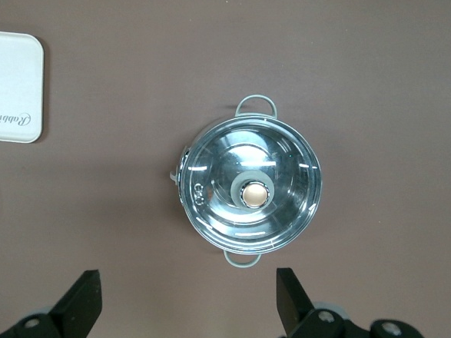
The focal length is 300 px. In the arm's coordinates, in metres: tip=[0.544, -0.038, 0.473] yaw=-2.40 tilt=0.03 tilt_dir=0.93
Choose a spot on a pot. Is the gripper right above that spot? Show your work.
Pot: pixel (247, 177)
Spot straight below the gripper: (207, 172)
Gap right in the picture ~ 0.066 m
Gap up in the picture ~ 0.001 m
Picture right, in the arm's axes = (cos(yaw), sin(yaw)) = (cos(-2.40), sin(-2.40)) = (-0.737, -0.675)
Picture up, in the arm's axes = (-sin(yaw), cos(yaw)) = (0.675, -0.737)
Move = gap right * picture right + gap up * picture up = 0.066 * (-0.737, -0.675) + 0.001 * (0.675, -0.737) = (-0.048, -0.045) m
New position = tip + move = (0.544, -0.038) + (-0.048, -0.045) = (0.496, -0.083) m
Distance to move = sqrt((-0.048)**2 + (-0.045)**2) = 0.066 m
Lined up (within 0.02 m)? 0.066 >= 0.02, so no
